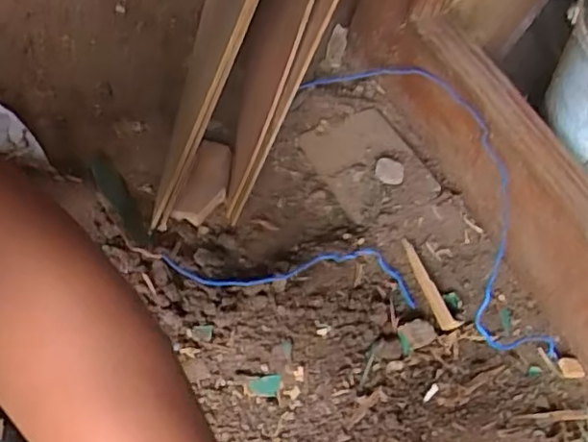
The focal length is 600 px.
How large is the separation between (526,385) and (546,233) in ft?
0.38

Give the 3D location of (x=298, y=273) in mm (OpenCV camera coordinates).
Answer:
(3, 41, 469)

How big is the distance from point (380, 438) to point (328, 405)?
0.143 feet

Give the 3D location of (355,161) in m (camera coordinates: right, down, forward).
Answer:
(0.055, -0.053, 0.546)

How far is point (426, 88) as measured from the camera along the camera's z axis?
53.9 centimetres

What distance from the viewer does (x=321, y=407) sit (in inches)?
17.23

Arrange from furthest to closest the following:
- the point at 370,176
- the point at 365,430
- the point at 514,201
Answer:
the point at 370,176 > the point at 514,201 > the point at 365,430

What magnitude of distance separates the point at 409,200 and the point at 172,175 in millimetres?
199

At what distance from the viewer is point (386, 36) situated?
575 millimetres

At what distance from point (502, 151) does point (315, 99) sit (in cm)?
20.4

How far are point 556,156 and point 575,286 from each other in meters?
0.10

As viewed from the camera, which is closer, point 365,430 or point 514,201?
point 365,430

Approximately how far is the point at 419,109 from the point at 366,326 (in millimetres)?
218

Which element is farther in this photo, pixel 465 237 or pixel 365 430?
pixel 465 237

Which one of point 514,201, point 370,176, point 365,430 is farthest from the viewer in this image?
point 370,176

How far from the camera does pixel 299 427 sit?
1.412ft

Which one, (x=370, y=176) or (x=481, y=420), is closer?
(x=481, y=420)

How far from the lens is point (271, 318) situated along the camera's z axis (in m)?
0.45

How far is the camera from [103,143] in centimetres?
57.8

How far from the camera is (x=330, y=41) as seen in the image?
647 mm

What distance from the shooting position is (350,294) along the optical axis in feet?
1.53

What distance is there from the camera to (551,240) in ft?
1.51

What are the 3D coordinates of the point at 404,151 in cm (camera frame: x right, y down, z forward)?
(9.8, -6.2, 54.1)
